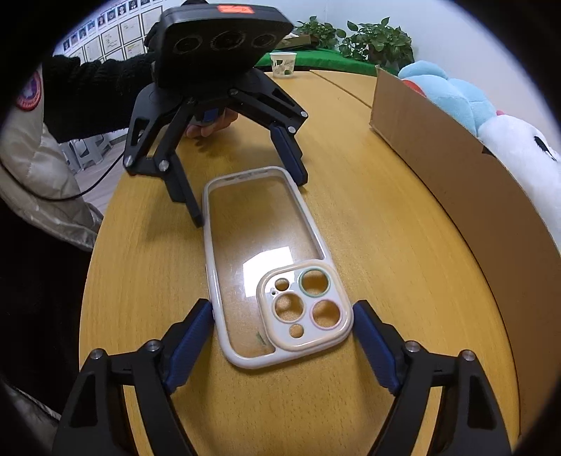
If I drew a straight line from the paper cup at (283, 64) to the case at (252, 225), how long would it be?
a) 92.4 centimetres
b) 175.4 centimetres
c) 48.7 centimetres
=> c
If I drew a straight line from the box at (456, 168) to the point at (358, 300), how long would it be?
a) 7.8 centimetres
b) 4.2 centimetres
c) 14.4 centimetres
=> c
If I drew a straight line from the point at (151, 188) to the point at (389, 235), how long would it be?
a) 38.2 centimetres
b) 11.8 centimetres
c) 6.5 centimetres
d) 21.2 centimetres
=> d
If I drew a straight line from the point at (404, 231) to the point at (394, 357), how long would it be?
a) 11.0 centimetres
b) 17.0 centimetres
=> a
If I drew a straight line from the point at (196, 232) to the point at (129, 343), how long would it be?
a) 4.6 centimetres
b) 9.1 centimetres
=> b
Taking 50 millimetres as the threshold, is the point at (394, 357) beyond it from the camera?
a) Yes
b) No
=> a
